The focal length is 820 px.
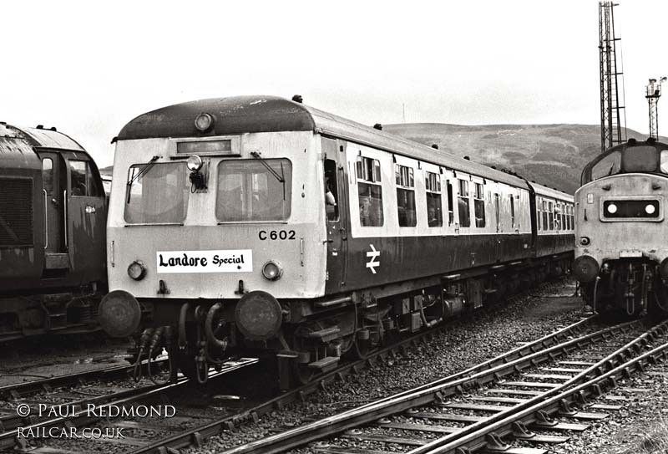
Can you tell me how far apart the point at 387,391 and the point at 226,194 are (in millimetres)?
3077

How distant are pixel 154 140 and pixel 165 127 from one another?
7.7 inches

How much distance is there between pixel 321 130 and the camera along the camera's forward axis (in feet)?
29.2

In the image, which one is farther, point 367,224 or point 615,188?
point 615,188

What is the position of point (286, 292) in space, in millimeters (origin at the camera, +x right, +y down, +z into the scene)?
(-497, 687, 8664)

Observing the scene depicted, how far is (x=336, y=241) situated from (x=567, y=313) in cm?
1020

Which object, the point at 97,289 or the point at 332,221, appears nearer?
the point at 332,221

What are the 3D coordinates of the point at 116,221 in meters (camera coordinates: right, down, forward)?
(-2.47, -0.06, 9.34)

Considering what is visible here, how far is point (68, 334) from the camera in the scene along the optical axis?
14.5m

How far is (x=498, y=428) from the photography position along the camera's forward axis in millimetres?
7559

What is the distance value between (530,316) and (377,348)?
616cm

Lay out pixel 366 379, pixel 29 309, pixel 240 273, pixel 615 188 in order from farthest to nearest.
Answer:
pixel 615 188 → pixel 29 309 → pixel 366 379 → pixel 240 273

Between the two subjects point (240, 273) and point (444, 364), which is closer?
point (240, 273)

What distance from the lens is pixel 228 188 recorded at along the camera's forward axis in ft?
29.4

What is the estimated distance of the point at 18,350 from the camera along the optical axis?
14250mm

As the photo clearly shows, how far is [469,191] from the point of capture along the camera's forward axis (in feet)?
51.0

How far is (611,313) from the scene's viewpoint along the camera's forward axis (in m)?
17.3

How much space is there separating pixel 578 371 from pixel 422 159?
12.8 feet

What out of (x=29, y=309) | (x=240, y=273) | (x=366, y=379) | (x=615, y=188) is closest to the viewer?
(x=240, y=273)

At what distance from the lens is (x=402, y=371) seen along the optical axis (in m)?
11.1

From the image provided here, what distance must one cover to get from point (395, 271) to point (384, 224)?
768mm

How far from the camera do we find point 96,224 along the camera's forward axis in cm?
1462

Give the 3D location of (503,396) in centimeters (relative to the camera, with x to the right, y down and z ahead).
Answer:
(197, 196, 952)
